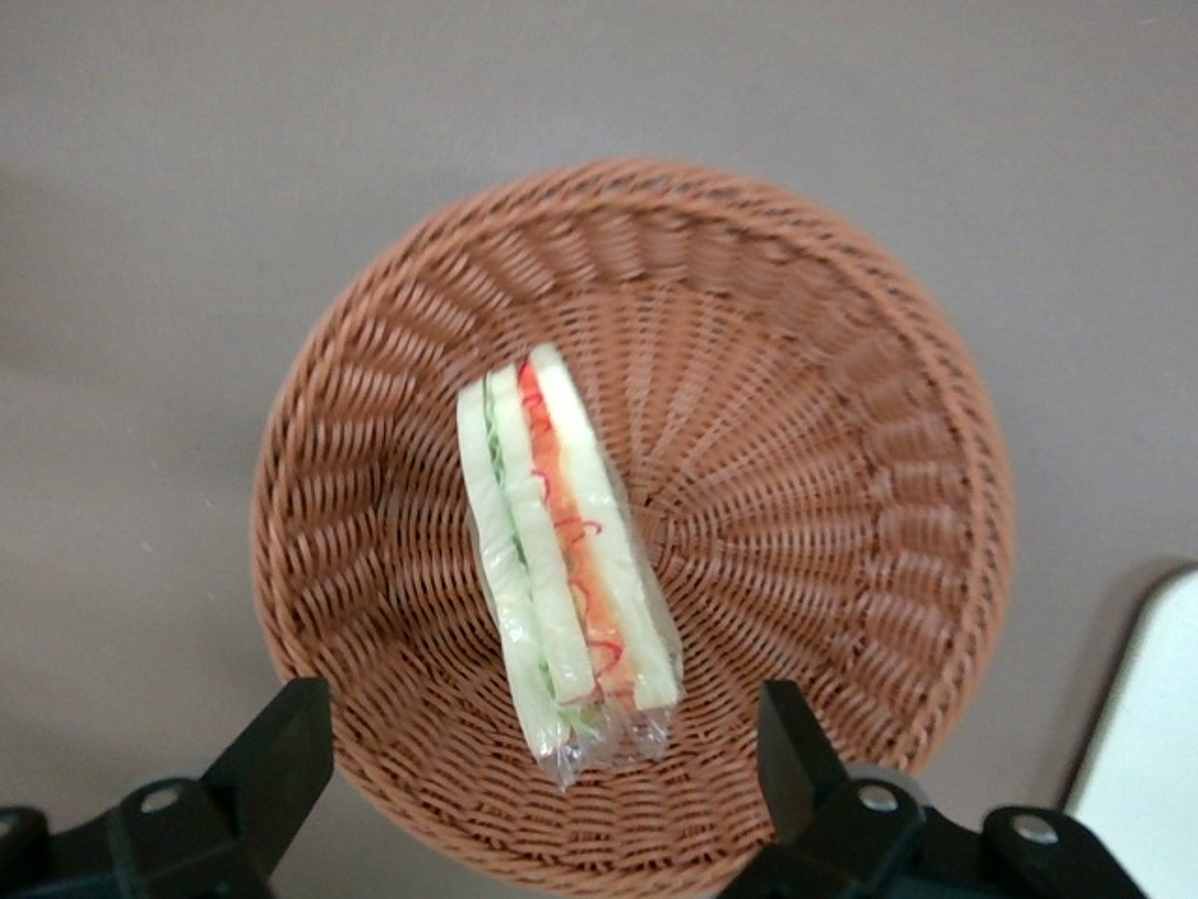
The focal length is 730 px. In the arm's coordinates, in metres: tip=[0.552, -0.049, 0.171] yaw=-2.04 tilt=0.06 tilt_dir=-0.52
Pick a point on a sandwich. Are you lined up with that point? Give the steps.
Sandwich: at (564, 544)
Where the gripper would land: (562, 611)
Offset right in the image ≈ 0.000 m
Offset up in the image ≈ 0.017 m
Image right, in the arm's axes = (cos(yaw), sin(yaw)) = (cos(-2.04), sin(-2.04)) = (-0.452, -0.892)
Image up, in the arm's axes = (-sin(yaw), cos(yaw)) = (0.892, -0.452)
Move = offset right * image right + offset up * image up = 0.000 * (-0.452, -0.892) + 0.017 * (0.892, -0.452) = (0.015, -0.008) m
Goal = tip + move = (0.552, -0.049) + (0.015, -0.008) = (0.567, -0.057) m
Distance to move = sqrt(0.015^2 + (-0.008)^2) = 0.017 m
Lined up (within 0.02 m)? 0.017 < 0.02, so yes
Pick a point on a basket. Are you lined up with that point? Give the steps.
Basket: at (824, 471)
Where the gripper would land: (562, 611)
Offset right in the image ≈ 0.109 m
Offset up in the image ≈ 0.030 m
Image right, in the arm's axes = (cos(yaw), sin(yaw)) = (cos(-2.04), sin(-2.04)) = (-0.452, -0.892)
Image up, in the arm's axes = (-sin(yaw), cos(yaw)) = (0.892, -0.452)
Move = offset right * image right + offset up * image up = 0.109 * (-0.452, -0.892) + 0.030 * (0.892, -0.452) = (-0.023, -0.111) m
Goal = tip + move = (0.552, -0.049) + (-0.023, -0.111) = (0.529, -0.160) m
Distance to move = sqrt((-0.023)^2 + (-0.111)^2) = 0.113 m
Lined up (within 0.02 m)? 0.113 >= 0.02, so no
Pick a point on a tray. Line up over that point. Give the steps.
Tray: at (1152, 751)
Where the gripper would land: (562, 611)
Offset right in the image ≈ 0.277 m
Offset up in the image ≈ -0.111 m
Image right, in the arm's axes = (cos(yaw), sin(yaw)) = (cos(-2.04), sin(-2.04)) = (-0.452, -0.892)
Image up, in the arm's axes = (-sin(yaw), cos(yaw)) = (0.892, -0.452)
Move = offset right * image right + offset up * image up = 0.277 * (-0.452, -0.892) + (-0.111) * (0.892, -0.452) = (-0.224, -0.197) m
Goal = tip + move = (0.552, -0.049) + (-0.224, -0.197) = (0.328, -0.246) m
Distance to move = sqrt((-0.224)^2 + (-0.197)^2) = 0.298 m
Lined up before moving (within 0.02 m)? 0.298 >= 0.02, so no
